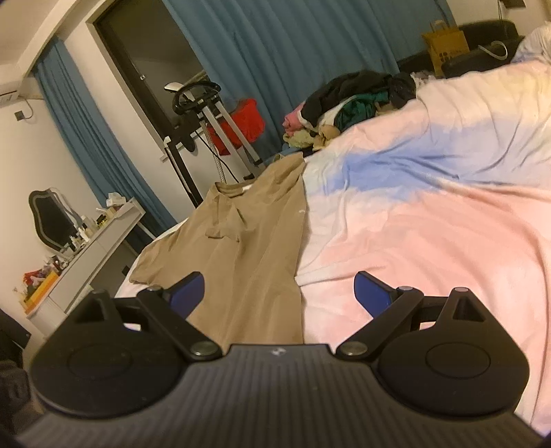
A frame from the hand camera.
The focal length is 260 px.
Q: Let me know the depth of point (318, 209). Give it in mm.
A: Roughly 445 mm from the viewpoint.
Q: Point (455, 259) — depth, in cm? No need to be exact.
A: 22 cm, roughly.
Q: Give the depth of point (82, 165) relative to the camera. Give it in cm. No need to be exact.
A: Depth: 158 cm.
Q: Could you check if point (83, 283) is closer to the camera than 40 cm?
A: nope
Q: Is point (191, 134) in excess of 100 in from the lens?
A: nope
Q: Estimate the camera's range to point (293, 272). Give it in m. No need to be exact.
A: 0.34 m from the camera.
